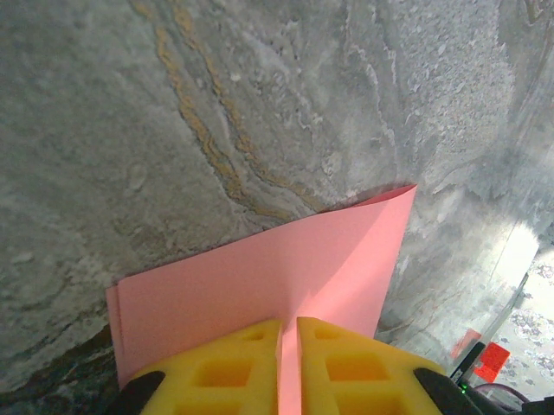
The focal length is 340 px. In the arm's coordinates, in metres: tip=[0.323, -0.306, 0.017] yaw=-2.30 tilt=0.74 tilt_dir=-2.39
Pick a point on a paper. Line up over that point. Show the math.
Paper: at (324, 265)
Where the gripper would land: (280, 330)
Offset right in the picture ≈ 0.016 m
Offset up in the picture ≈ 0.015 m
Picture right, in the arm's axes = (cos(yaw), sin(yaw)) = (cos(-2.30), sin(-2.30)) = (-0.666, -0.746)
Picture up, in the arm's axes = (-sin(yaw), cos(yaw)) = (0.746, -0.666)
Move = offset right · picture right + offset up · picture up = 0.016 · (-0.666, -0.746) + 0.015 · (0.746, -0.666) = (0.001, -0.022) m
Goal = tip + move = (0.323, -0.306) + (0.001, -0.022) = (0.324, -0.328) m
Length of the move = √(0.001² + (-0.022)²) = 0.022 m
Lined up to begin with (within 0.02 m)? 0.022 ≥ 0.02, so no
